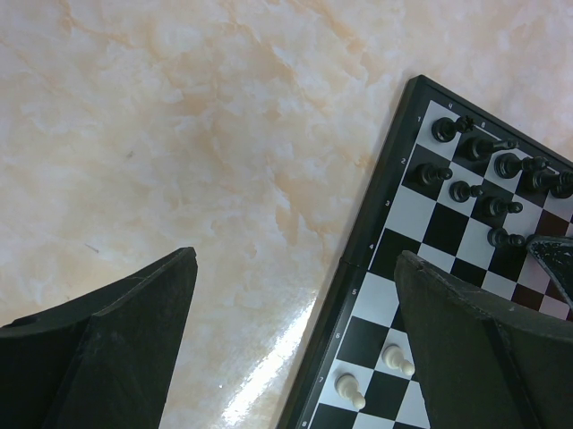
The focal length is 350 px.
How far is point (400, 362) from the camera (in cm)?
24.5
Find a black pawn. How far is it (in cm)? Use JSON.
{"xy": [460, 191], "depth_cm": 25.0}
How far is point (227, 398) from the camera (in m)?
0.235
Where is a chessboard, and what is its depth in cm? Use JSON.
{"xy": [444, 142], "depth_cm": 24.9}
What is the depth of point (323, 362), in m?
0.236
